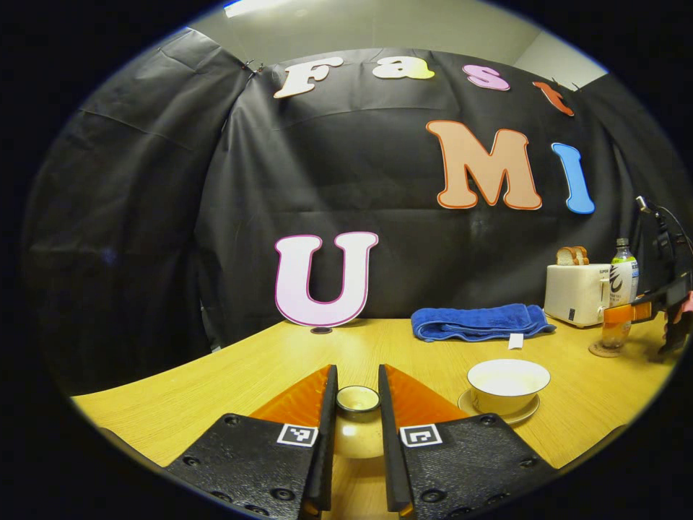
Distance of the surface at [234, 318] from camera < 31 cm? No
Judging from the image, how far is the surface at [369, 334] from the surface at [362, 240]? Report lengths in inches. roughly 11.8 in
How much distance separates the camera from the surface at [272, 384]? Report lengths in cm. The depth is 25.1 cm.
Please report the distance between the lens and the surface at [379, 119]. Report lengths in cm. That's 63.1 cm.
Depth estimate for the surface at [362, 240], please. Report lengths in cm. It's 65.7 cm away.
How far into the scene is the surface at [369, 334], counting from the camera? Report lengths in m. 0.497 m, roughly.
